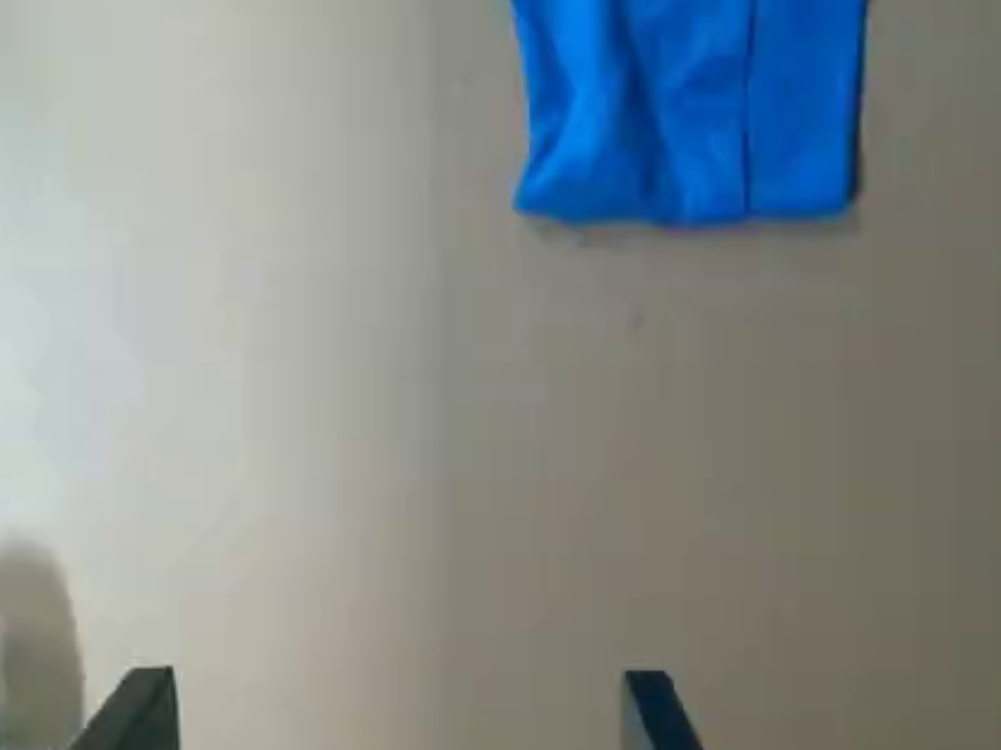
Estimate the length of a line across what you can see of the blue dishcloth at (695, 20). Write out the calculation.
Physical span ~ 16.4 cm
Edge pixels: (515, 28), (864, 14)
Span in pixels = sqrt((864 - 515)**2 + (28 - 14)**2) = 349 px
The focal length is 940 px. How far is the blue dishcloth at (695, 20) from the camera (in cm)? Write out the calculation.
Distance = focal length * physical span / span in pixels = 940 * 16.4 / 349 = 44.2 cm
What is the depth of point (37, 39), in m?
0.47
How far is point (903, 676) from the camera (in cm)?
55.2
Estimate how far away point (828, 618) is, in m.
0.54
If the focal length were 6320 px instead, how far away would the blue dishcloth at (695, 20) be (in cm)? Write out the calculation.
Distance = focal length * physical span / span in pixels = 6320 * 16.4 / 349 = 297.0 cm
